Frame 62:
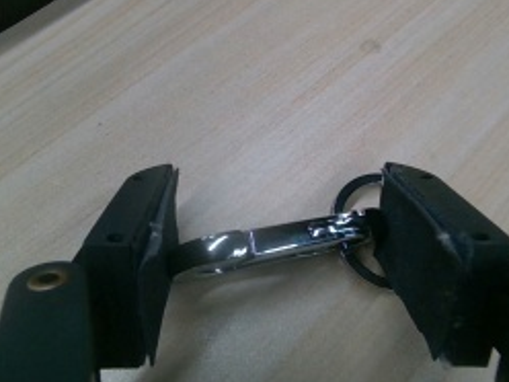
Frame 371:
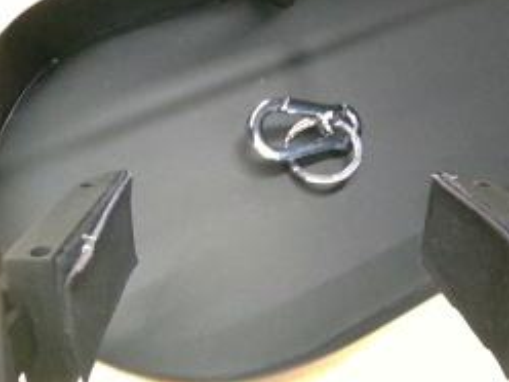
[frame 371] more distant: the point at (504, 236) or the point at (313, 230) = the point at (313, 230)
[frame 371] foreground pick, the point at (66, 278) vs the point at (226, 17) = the point at (66, 278)
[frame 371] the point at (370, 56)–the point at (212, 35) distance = 73 millimeters
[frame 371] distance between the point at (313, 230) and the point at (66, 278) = 109 millimeters
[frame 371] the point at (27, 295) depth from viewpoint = 66 millimeters
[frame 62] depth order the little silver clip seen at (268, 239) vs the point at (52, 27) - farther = the point at (52, 27)
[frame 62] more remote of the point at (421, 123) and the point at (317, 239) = the point at (421, 123)
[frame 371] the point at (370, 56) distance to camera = 205 millimeters
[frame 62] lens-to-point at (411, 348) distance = 104 millimeters
